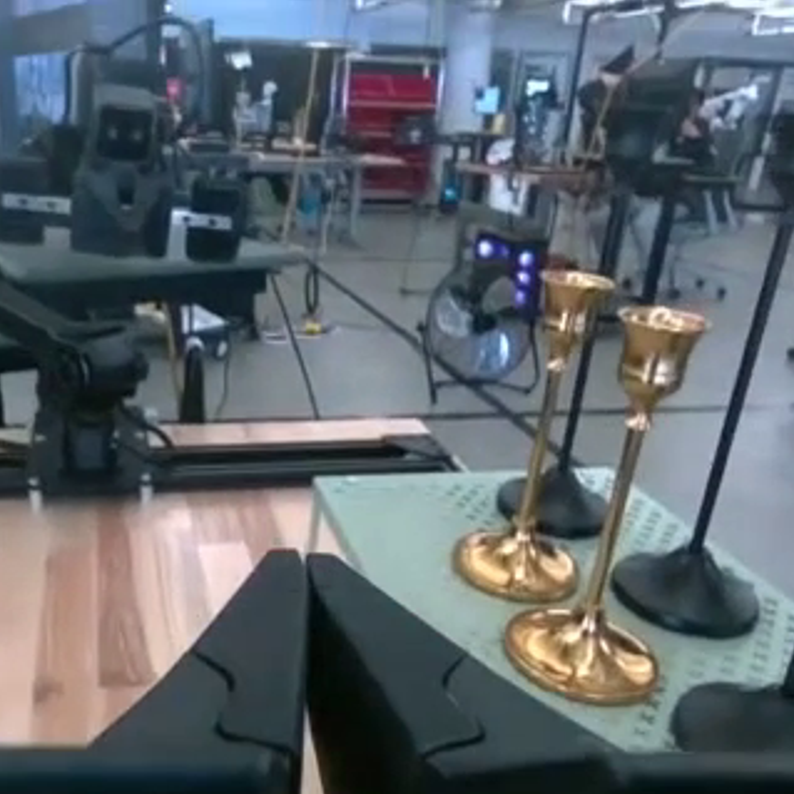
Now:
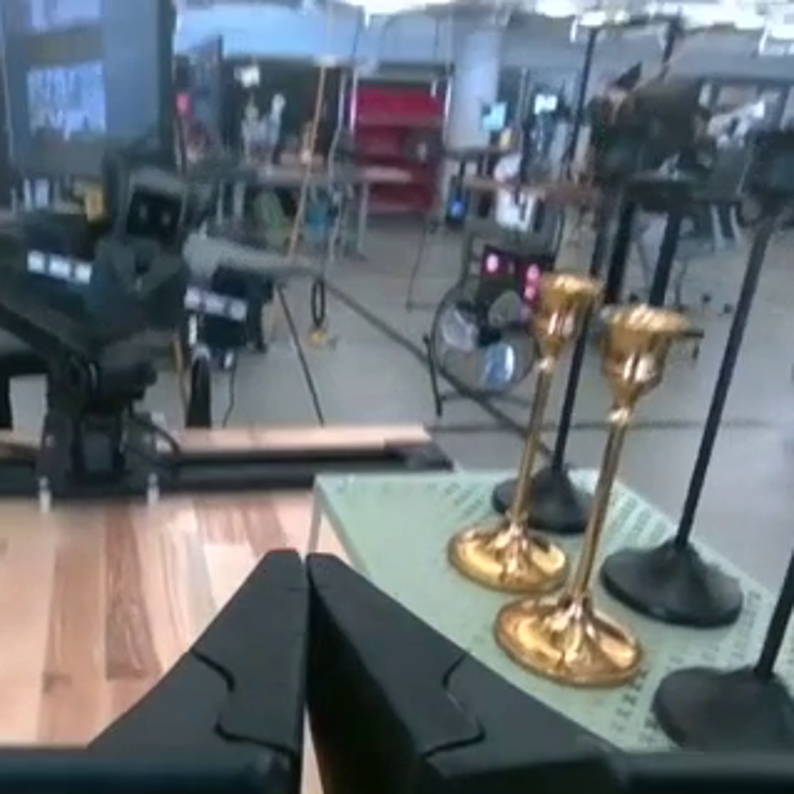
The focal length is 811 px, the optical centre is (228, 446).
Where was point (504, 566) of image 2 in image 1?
[511, 573]
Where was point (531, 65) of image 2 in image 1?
[523, 48]
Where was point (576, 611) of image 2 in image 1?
[589, 624]
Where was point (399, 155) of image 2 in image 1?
[392, 139]
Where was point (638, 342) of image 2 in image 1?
[658, 343]
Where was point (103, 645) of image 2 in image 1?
[96, 652]
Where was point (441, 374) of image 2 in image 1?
[436, 362]
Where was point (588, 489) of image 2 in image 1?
[596, 489]
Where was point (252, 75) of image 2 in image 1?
[244, 59]
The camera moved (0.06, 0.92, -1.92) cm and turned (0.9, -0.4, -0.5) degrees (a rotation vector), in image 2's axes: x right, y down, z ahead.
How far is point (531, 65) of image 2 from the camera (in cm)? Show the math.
Same point in image 1: (523, 48)
Lens distortion: small
With the camera's turn undone = (523, 48) rotated by (-0.9, 0.4, 0.5) degrees = (531, 65)
Parallax in x = 531 − 531 = 0 px, too small to triangulate
Depth ≈ 488.1 cm
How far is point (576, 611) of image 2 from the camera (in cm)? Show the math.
Same point in image 1: (589, 624)
Lens distortion: small
With the camera's turn undone = (589, 624) rotated by (-0.9, 0.4, 0.5) degrees = (595, 641)
Parallax in y = 641 − 611 = 30 px
Pixels from centre = 641 − 446 = 195 px
Depth = (focal length × move down − pixels from centre × move ahead) / parallax = (811 × 0.92 − 195 × (-1.92)) / 30 = (746.12 − (-374.4)) / 30 = 1120.52 / 30 = 37.4 cm
